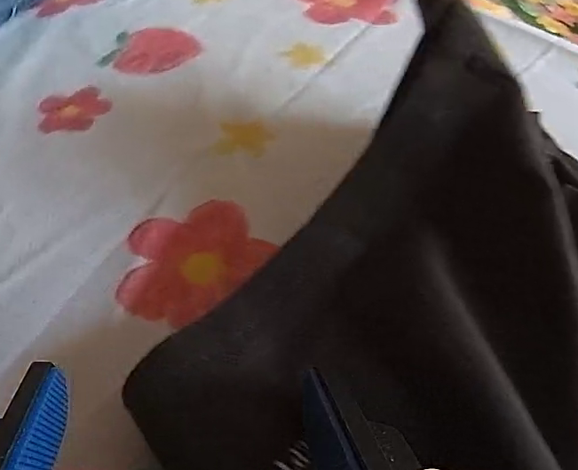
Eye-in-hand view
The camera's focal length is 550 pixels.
### Tell me the distance between the pants located at 497,308 and the spot at pixel 225,34.
17.2 cm

### Tell me the distance between the spot at pixel 265,29 and the spot at pixel 484,366.
18.5 cm

### Tell me the distance between the spot at pixel 46,1 and the spot at pixel 542,80.
25.6 cm

### Tell me the distance between the spot at pixel 327,340 and the spot at pixel 396,371.
1.8 cm

### Given the pants located at 497,308 and the spot at pixel 542,80, return the one closer to the camera.
The pants located at 497,308

### How far from the camera would you say the spot at pixel 225,34 is?
24.5 cm

